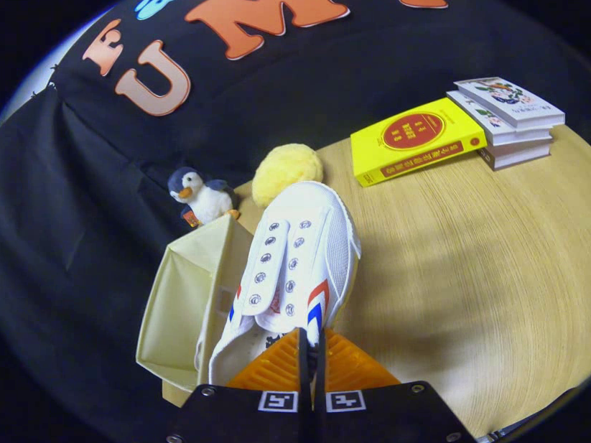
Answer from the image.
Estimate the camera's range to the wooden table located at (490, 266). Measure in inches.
6.5
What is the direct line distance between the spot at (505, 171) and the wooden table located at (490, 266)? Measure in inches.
6.3
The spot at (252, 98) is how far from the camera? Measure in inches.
18.7
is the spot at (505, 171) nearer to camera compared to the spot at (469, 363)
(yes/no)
No.
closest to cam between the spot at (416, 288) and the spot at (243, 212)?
spot at (416, 288)
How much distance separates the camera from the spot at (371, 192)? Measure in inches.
12.5
